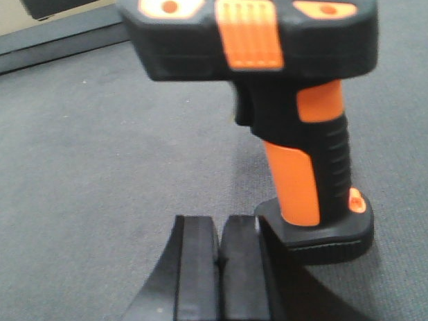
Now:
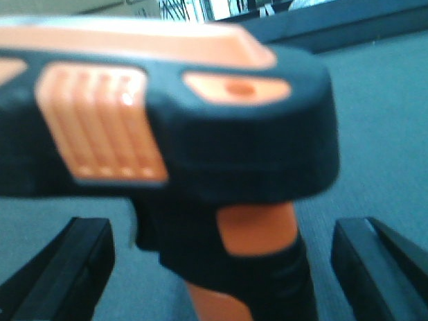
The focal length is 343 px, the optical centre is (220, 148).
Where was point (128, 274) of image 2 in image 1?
[236, 173]
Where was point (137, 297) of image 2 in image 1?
[248, 188]
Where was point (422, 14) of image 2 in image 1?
out of view
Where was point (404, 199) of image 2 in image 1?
out of view
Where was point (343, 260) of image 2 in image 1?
on the gripper
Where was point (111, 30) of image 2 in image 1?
out of view
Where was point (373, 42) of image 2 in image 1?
out of view
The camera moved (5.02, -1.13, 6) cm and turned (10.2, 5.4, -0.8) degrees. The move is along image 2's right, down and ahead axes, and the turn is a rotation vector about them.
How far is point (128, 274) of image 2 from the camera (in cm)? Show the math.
In image 1: (236, 173)
Lens distortion: small
Corrected for the turn = (236, 173) rotated by (-10.2, -5.4, 0.8) degrees = (203, 236)
Parallax in x = 203 - 128 = 75 px
Pixels from centre = 203 - 220 = -17 px
Depth = (focal length * move right - pixels from centre * move ahead) / parallax = (343 * 5.02 - (-17) * 6) / 75 = (1721.86 - (-102)) / 75 = 1823.86 / 75 = 24.3 cm
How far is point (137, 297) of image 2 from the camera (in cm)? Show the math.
In image 1: (248, 188)
Lens distortion: small
Corrected for the turn = (248, 188) rotated by (-10.2, -5.4, 0.8) degrees = (215, 252)
Parallax in x = 215 - 137 = 78 px
Pixels from centre = 215 - 220 = -5 px
Depth = (focal length * move right - pixels from centre * move ahead) / parallax = (343 * 5.02 - (-5) * 6) / 78 = (1721.86 - (-30)) / 78 = 1751.86 / 78 = 22.5 cm
